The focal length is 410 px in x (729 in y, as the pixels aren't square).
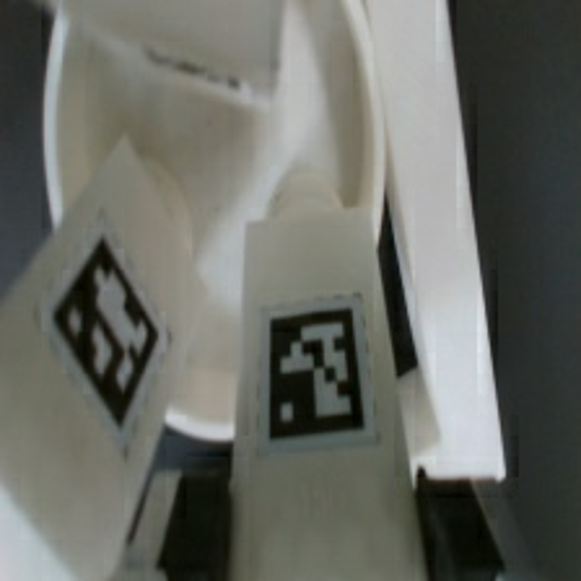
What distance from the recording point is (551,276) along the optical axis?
16.4 centimetres

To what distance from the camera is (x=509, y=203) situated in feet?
0.513

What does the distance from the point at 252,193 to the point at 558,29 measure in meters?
0.111

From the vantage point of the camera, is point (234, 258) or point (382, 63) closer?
point (382, 63)

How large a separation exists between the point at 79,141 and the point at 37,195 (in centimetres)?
3.0

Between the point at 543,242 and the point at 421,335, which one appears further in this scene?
the point at 543,242

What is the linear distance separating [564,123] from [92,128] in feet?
0.551

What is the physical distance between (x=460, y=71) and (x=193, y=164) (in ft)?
0.316

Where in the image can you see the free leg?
(105, 317)

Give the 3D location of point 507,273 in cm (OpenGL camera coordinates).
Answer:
(8.4, 0.3, -16.3)

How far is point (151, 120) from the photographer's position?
14.3cm

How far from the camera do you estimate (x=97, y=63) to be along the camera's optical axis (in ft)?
0.452

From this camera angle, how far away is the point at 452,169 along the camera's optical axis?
12.1 cm

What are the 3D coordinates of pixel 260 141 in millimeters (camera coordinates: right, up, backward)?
(-12, 29, -144)

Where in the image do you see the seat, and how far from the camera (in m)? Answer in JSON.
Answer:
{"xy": [221, 105], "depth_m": 0.142}

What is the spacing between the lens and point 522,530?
0.194 m

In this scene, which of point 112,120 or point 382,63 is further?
point 112,120

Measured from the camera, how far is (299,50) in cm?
13.7

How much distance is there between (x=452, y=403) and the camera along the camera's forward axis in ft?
0.465
